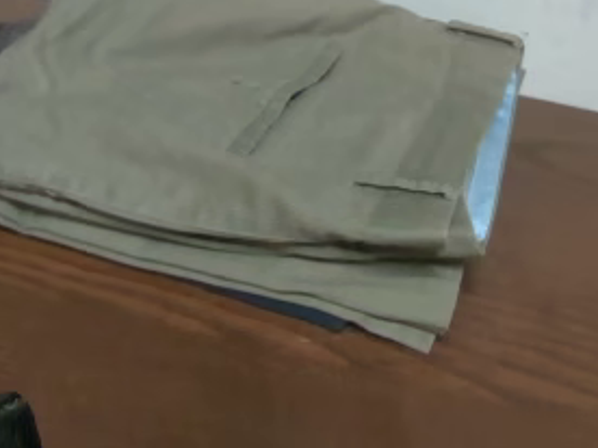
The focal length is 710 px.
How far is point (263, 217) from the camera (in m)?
0.33
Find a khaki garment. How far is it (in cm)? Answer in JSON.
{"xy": [222, 126], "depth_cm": 36.9}
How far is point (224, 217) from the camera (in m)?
0.33
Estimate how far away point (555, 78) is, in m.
0.60
